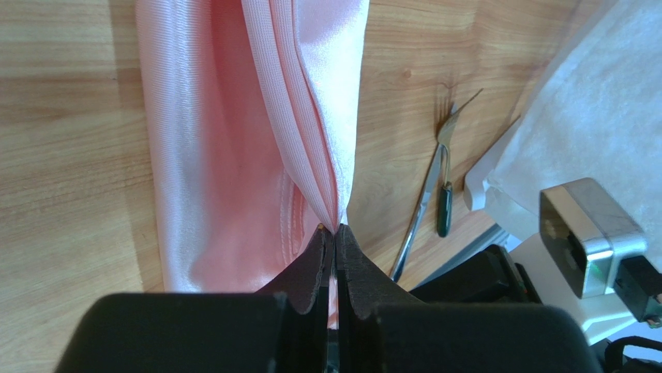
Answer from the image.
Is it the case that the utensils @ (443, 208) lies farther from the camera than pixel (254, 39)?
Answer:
Yes.
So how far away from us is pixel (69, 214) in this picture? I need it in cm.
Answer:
11.5 cm.
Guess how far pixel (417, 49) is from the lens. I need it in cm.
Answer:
20.6 cm.
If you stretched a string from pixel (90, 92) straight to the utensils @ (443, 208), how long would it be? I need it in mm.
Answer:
304 mm.
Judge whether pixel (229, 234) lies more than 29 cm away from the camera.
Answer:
No.
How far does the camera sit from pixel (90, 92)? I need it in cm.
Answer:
10.3 cm.
